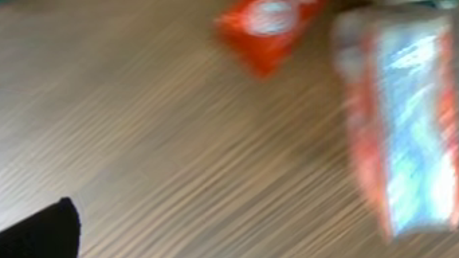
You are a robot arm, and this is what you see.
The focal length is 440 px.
distance left right from fingers to the red packet at x=262, y=26?
Left 1.0 centimetres.
So how far away from us is the red packet at x=262, y=26 in this picture?
1) 16.4 centimetres 2) 24.7 centimetres 3) 10.9 centimetres 4) 37.1 centimetres
1
